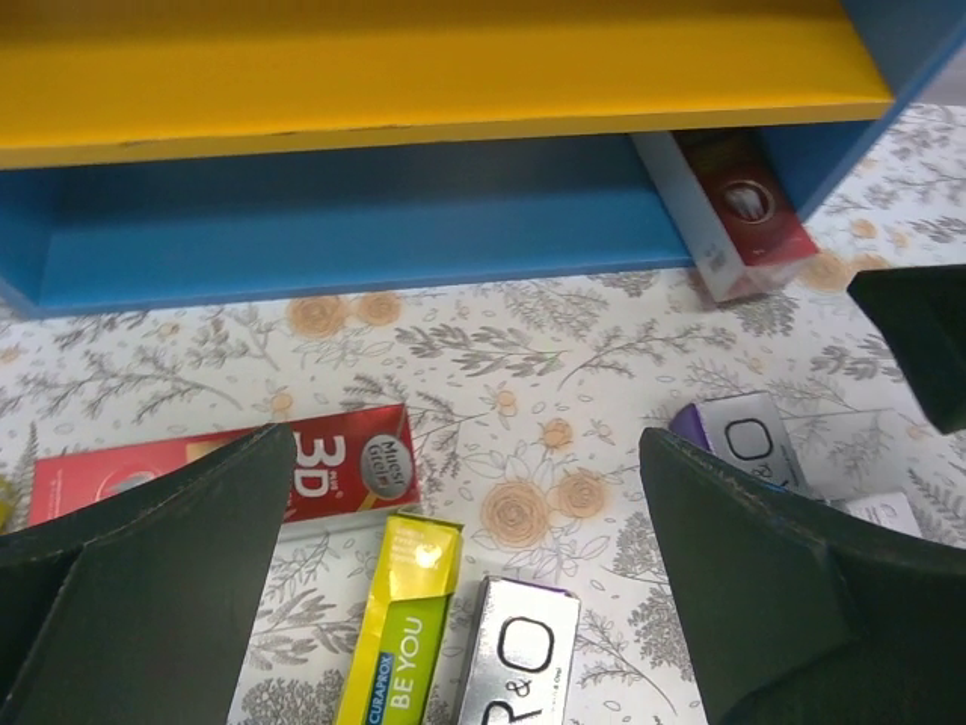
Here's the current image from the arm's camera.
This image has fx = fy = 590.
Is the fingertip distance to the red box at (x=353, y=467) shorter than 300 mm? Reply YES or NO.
YES
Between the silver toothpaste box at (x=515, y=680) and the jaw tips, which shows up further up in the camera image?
the jaw tips
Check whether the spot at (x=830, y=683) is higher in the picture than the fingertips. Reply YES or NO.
NO
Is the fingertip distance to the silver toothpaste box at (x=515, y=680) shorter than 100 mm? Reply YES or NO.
NO
